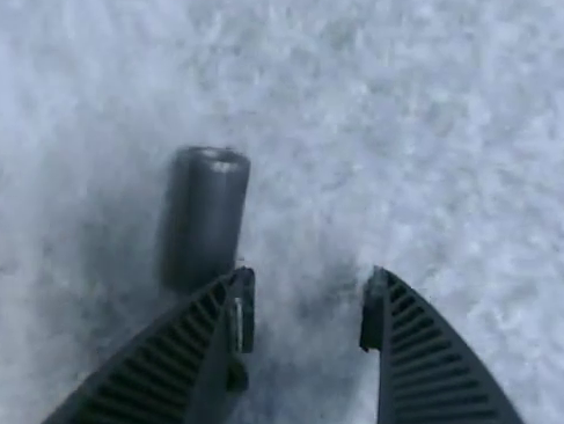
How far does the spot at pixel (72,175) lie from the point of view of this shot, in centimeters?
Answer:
14.9
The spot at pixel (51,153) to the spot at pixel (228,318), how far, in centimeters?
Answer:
7.6
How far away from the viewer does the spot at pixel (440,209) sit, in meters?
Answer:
0.122
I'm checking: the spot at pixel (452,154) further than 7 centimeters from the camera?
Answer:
Yes
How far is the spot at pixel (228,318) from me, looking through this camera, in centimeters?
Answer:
11.3
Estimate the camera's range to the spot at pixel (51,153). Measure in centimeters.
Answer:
15.0
